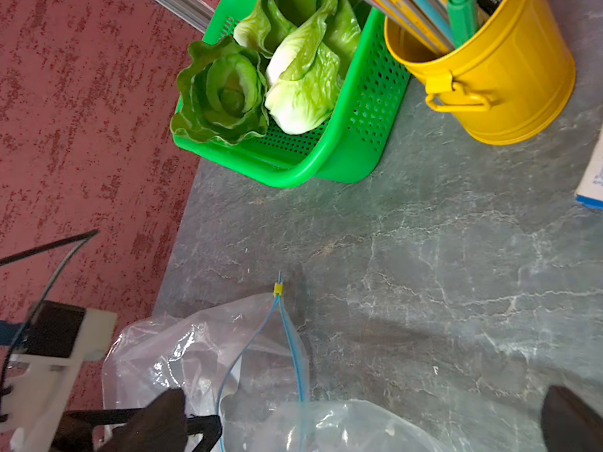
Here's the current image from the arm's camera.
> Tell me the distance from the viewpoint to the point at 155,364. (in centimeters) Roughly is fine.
50 centimeters, roughly.
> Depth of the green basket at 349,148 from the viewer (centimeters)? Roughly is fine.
About 33 centimeters.
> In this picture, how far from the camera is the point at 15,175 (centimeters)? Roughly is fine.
The depth is 61 centimeters.
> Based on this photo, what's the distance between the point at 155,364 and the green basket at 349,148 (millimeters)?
I'd say 362 millimeters.
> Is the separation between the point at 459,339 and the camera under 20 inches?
Yes.
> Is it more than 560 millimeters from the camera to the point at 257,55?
No.
